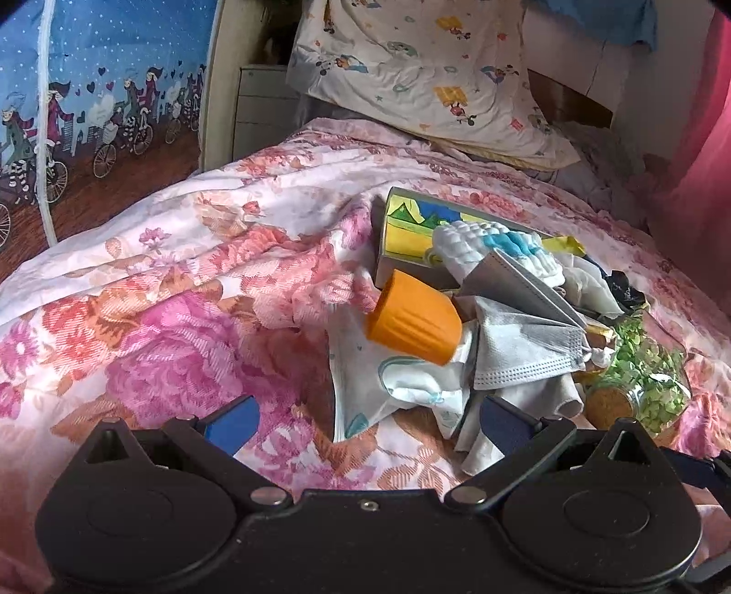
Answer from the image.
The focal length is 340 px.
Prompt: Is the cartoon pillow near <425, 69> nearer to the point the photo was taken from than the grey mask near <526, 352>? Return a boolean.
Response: false

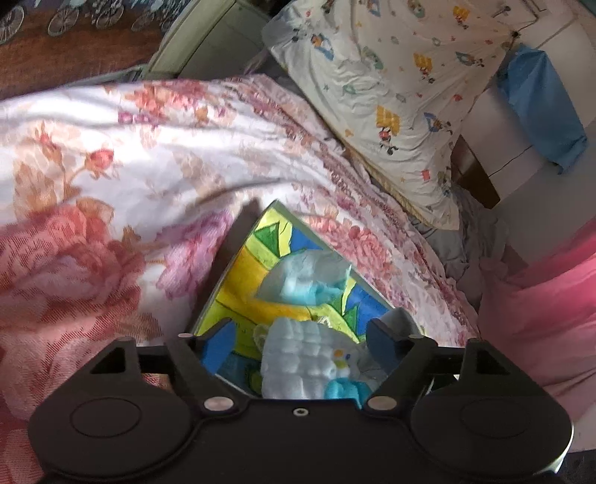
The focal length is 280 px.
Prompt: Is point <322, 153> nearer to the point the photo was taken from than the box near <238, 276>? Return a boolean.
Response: false

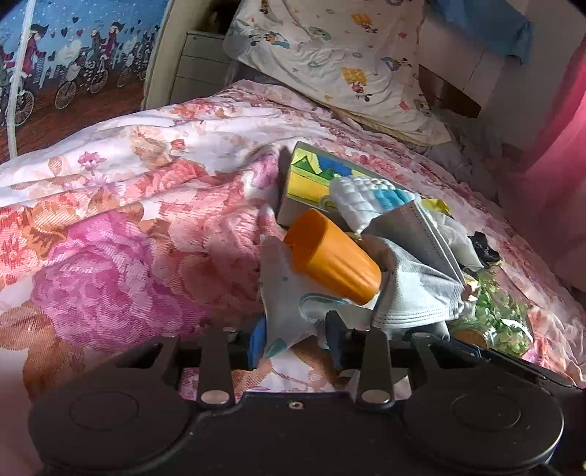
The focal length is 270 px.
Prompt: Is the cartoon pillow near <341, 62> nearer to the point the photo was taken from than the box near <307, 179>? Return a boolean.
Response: false

